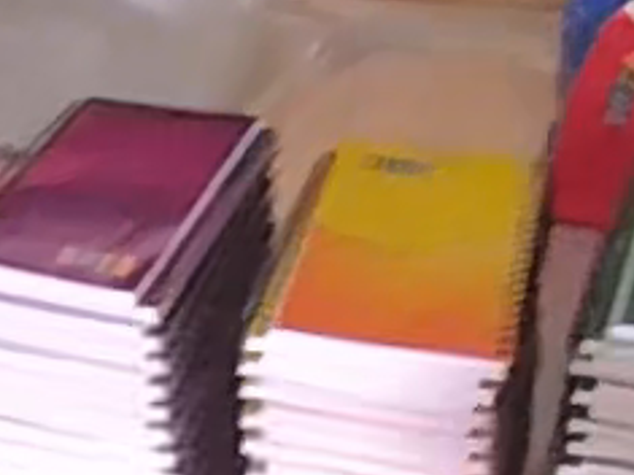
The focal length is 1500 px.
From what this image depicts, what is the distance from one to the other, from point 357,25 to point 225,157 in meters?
0.407

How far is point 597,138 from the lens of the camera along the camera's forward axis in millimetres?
778

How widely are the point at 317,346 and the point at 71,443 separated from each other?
12.5cm

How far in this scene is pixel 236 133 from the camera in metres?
0.608

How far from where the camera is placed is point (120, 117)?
0.611 metres

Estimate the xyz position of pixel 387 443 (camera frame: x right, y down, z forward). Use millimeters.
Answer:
(25, 72, 526)

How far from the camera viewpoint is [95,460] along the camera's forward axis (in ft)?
1.896

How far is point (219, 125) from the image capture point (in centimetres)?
60.8

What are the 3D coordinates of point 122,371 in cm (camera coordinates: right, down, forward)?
(-7.2, 4.9, 55.0)

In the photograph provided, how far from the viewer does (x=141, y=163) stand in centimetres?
58.4

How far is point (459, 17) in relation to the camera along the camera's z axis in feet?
3.223

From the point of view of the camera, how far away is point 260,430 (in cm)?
53.2

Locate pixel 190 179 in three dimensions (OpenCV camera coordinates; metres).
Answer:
(-0.049, -0.022, 0.576)

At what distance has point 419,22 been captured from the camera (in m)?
0.981
